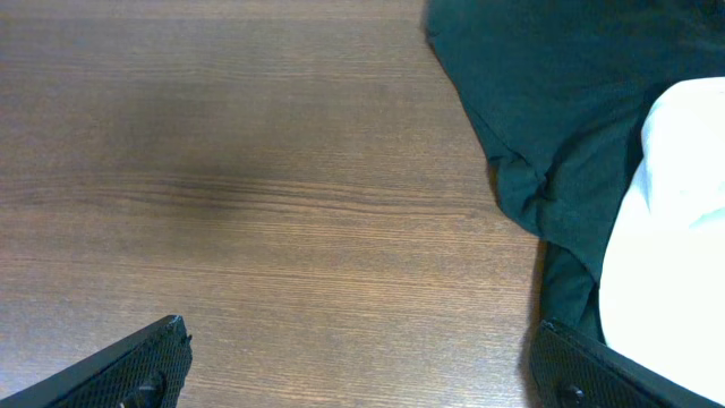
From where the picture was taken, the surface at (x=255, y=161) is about 41.4 centimeters away.
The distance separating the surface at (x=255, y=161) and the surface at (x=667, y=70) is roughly 44.3 centimeters.
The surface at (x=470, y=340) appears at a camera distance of 33.6 centimeters.
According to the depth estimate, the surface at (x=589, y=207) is 35.3 centimeters from the camera.
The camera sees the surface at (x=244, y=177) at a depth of 40.7 centimeters.
